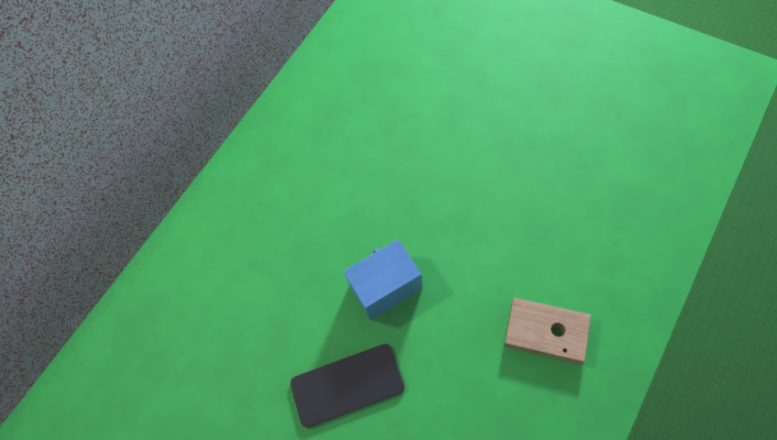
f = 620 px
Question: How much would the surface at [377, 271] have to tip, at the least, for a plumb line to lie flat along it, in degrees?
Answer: 90°.

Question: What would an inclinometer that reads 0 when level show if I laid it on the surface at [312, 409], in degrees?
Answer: 0°.

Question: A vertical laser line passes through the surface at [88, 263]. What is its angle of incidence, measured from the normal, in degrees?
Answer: 90°.

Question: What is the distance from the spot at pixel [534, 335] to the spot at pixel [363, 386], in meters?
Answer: 0.25m.

